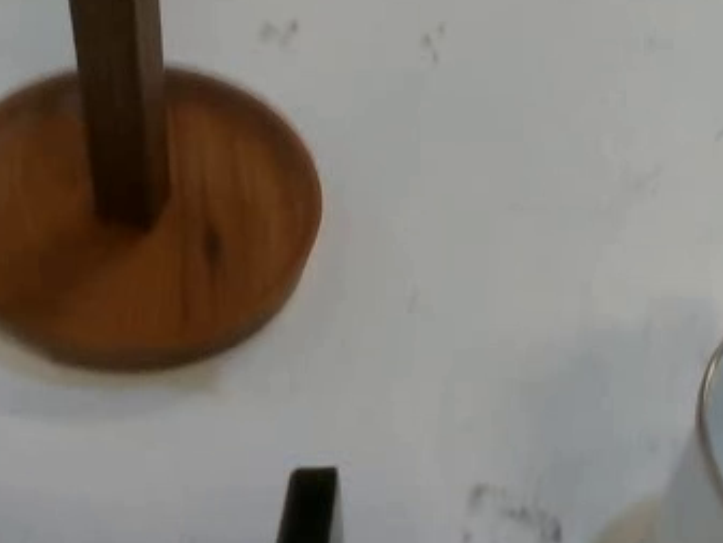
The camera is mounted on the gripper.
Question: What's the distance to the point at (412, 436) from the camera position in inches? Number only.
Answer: 18.3

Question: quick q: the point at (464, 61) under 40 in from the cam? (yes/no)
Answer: Yes.

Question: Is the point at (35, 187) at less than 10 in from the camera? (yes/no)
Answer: No.

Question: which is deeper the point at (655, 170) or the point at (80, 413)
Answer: point at (655, 170)

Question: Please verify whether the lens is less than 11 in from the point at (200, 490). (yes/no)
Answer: No.

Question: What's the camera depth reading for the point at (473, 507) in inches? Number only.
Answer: 17.6

